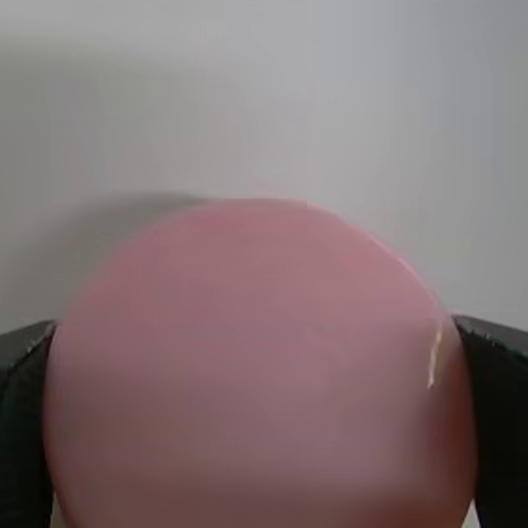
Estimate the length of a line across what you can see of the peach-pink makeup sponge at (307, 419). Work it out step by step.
Actual size ≈ 5.1 cm
Edges: (45, 419), (472, 419)
Size in pixels = 472 - 45 = 427 px
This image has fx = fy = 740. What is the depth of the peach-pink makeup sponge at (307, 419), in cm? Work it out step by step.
Distance = focal length · actual size / size in pixels = 740 · 5.1 / 427 = 8.8 cm
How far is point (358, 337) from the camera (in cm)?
8.8
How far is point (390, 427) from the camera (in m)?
0.08
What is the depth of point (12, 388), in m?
0.08
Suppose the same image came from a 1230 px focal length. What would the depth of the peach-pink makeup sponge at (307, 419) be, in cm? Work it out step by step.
Distance = focal length · actual size / size in pixels = 1230 · 5.1 / 427 = 14.7 cm
